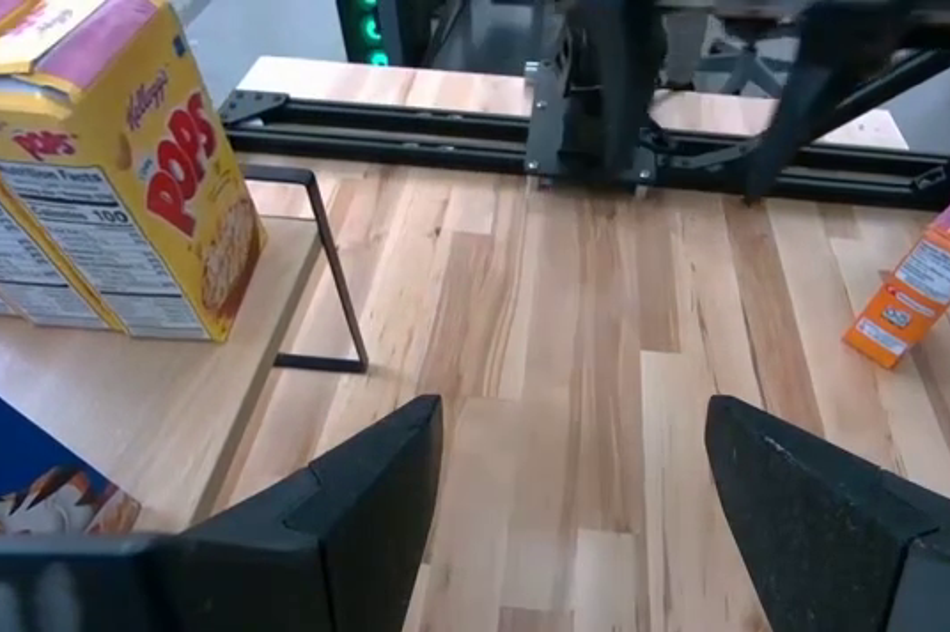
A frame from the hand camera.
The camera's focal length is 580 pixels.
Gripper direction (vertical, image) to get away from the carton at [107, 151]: down.
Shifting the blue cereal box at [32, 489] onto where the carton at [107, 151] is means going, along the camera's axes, 0.4 inches right, 4.1 inches up and 0.7 inches forward.
